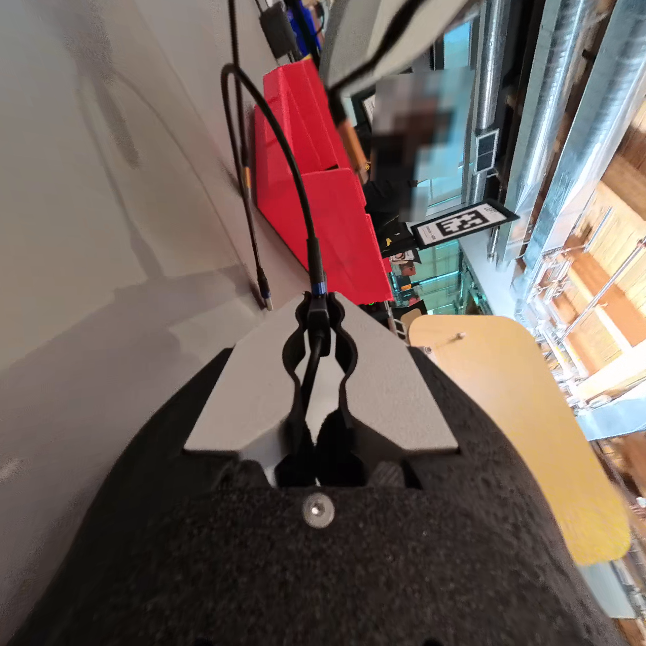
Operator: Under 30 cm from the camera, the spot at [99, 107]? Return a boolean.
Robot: True
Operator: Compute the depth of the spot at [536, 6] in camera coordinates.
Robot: 297.5 cm.
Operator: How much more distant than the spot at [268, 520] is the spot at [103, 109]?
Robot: 8.8 cm.
